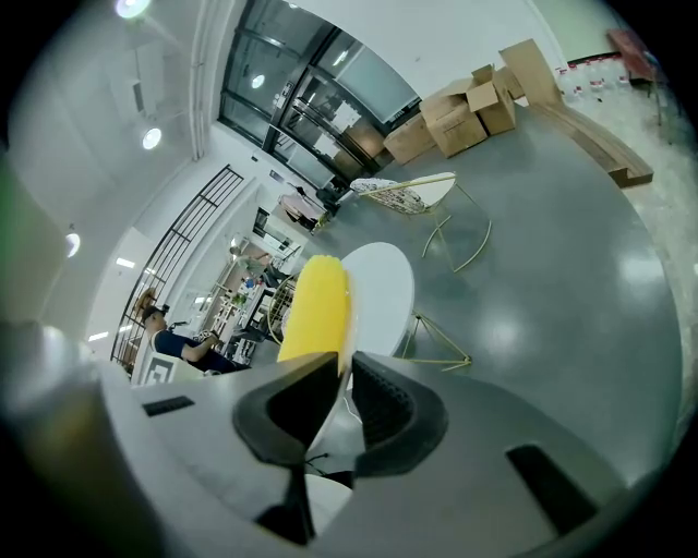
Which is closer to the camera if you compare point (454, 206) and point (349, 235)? Point (454, 206).
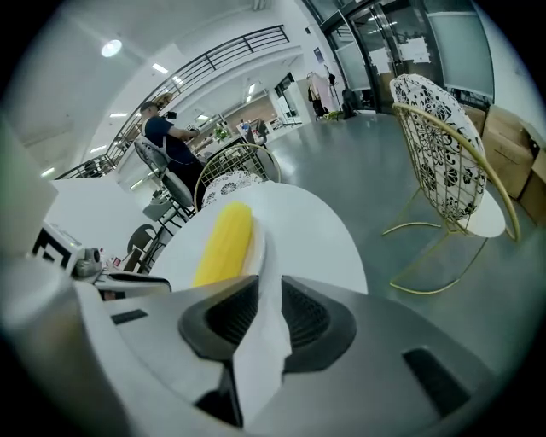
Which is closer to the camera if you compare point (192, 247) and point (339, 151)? Point (192, 247).
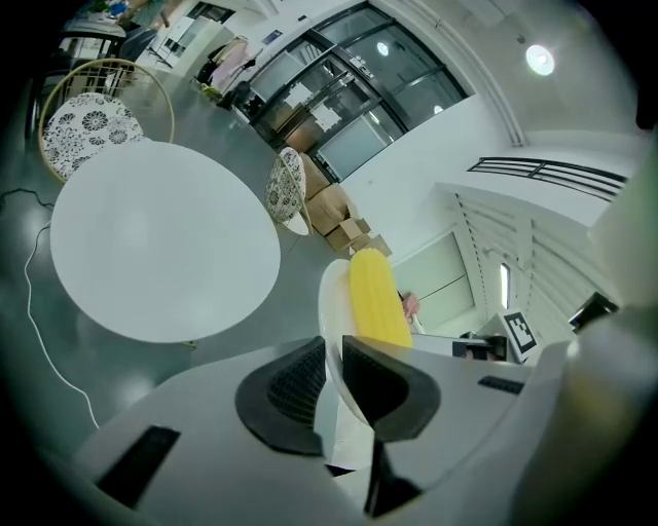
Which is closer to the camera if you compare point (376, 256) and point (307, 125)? Point (376, 256).
